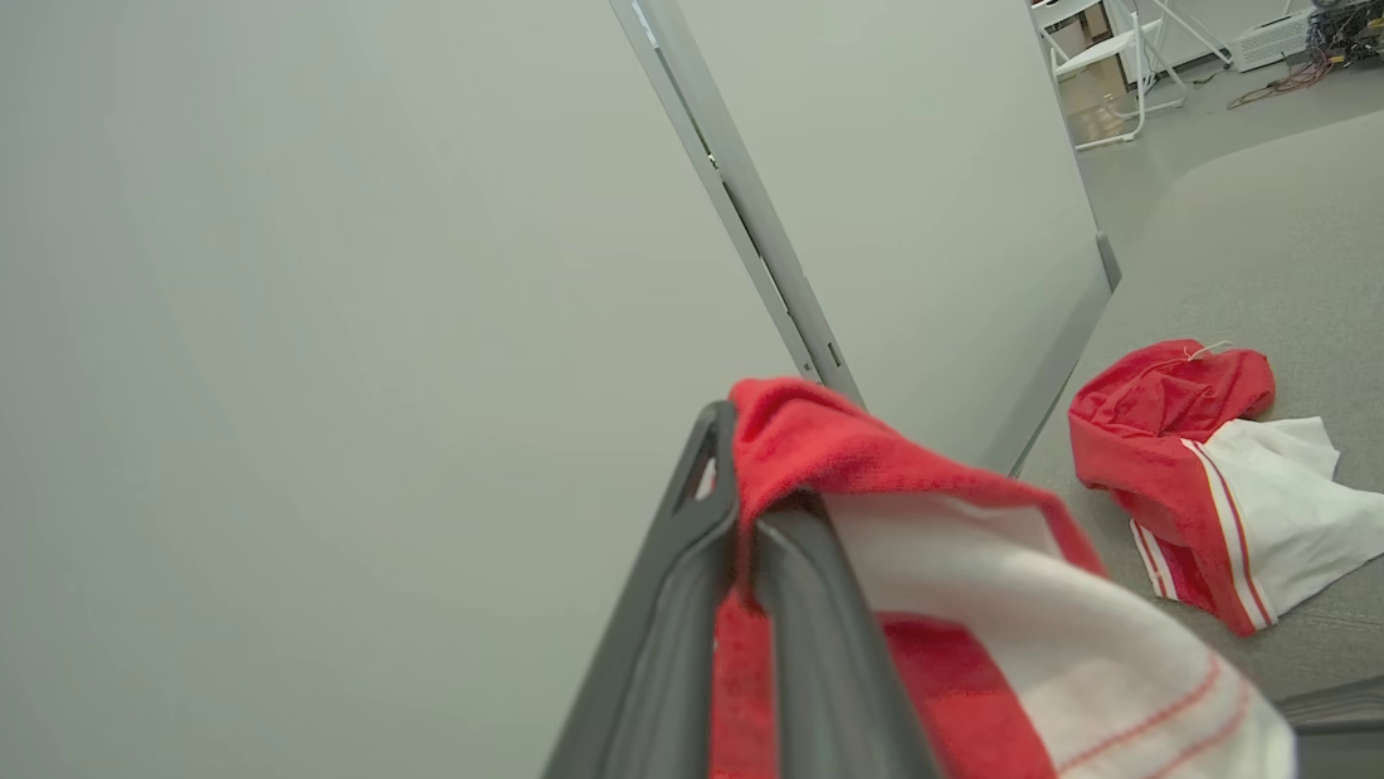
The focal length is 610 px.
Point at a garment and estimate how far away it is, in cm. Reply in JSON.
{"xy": [1251, 531], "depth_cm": 40.3}
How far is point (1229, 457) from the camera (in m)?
0.45
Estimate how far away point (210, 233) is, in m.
0.39
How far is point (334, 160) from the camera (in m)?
0.44
